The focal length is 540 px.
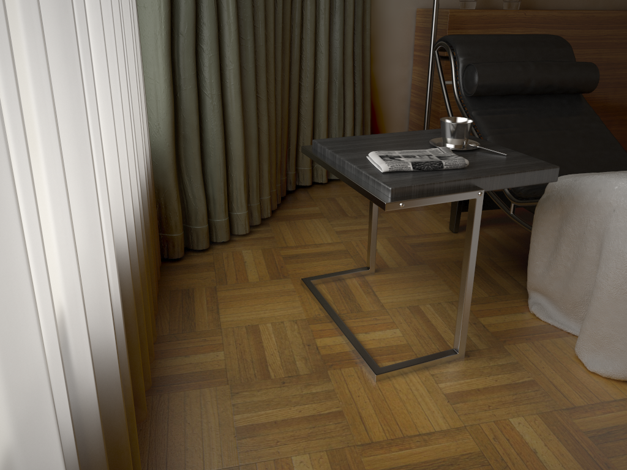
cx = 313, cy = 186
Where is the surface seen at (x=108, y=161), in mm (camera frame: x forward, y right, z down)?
(1007, -382, -46)

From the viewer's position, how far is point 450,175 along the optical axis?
53.2 inches

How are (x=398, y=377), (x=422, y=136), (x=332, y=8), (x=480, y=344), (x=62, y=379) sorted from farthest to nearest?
1. (x=332, y=8)
2. (x=422, y=136)
3. (x=480, y=344)
4. (x=398, y=377)
5. (x=62, y=379)

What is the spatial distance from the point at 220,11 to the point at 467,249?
1.21 m

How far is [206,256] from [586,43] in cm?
240

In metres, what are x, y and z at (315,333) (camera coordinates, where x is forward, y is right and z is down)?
(1.60, 0.00, 0.43)

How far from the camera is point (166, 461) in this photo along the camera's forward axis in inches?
45.2

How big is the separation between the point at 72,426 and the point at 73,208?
0.83 feet

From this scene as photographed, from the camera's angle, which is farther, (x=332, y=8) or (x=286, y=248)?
(x=332, y=8)

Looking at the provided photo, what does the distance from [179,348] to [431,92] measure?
1.71m

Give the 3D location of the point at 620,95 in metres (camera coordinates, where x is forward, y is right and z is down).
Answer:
(3.18, 1.80, -0.53)

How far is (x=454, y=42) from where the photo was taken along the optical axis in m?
2.28

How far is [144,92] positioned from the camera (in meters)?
1.62

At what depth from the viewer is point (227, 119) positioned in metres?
2.07

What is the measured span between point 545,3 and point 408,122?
1.12 m

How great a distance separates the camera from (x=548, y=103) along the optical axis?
7.39 ft

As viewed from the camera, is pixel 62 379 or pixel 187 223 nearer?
pixel 62 379

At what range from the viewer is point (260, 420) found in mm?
1265

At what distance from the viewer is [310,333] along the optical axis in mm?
1598

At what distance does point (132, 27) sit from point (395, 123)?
2181 mm

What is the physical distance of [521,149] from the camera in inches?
80.5

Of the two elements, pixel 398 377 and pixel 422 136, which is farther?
pixel 422 136

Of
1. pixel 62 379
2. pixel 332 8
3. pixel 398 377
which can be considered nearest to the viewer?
pixel 62 379
